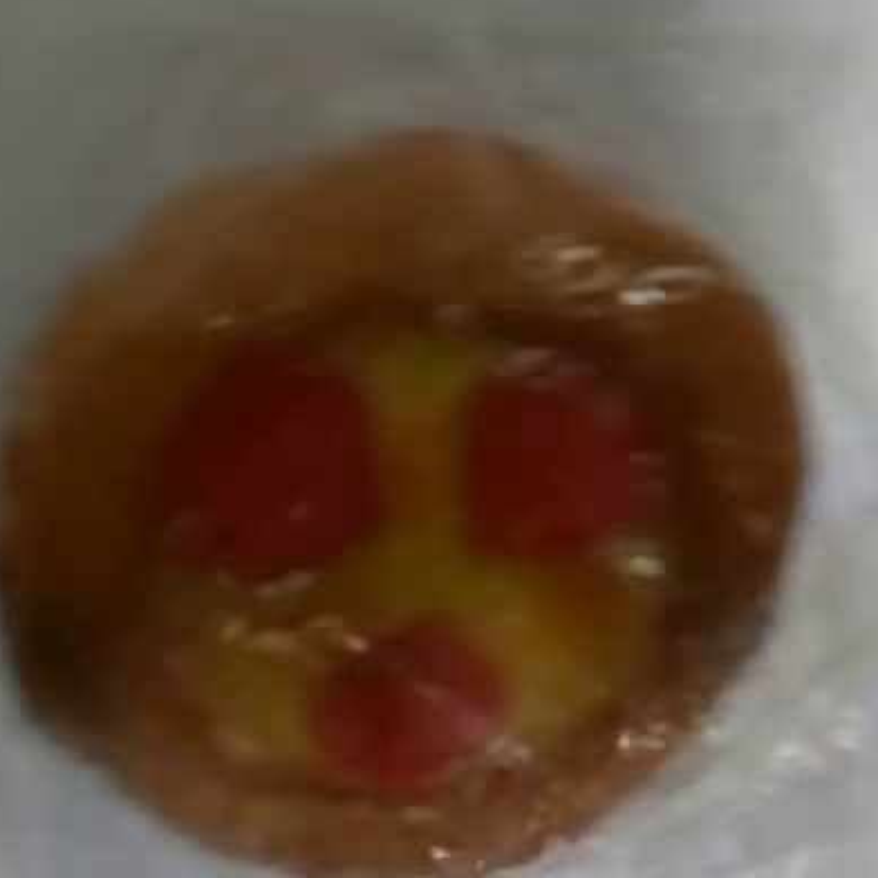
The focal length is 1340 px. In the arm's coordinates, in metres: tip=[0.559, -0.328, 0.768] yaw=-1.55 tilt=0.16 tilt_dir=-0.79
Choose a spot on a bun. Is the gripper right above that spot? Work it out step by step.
Bun: at (408, 500)
Spot straight below the gripper: (495, 687)
Offset right in the picture ~ -0.007 m
Offset up in the picture ~ 0.017 m
Picture right, in the arm's axes = (cos(yaw), sin(yaw)) = (cos(-1.55), sin(-1.55)) = (0.021, -1.000)
Picture up, in the arm's axes = (-sin(yaw), cos(yaw)) = (1.000, 0.021)
Move = offset right * picture right + offset up * picture up = -0.007 * (0.021, -1.000) + 0.017 * (1.000, 0.021) = (0.017, 0.007) m
Goal = tip + move = (0.559, -0.328) + (0.017, 0.007) = (0.576, -0.321) m
Distance to move = sqrt(0.017**2 + 0.007**2) = 0.018 m
Lined up (within 0.02 m)? 0.018 < 0.02, so yes
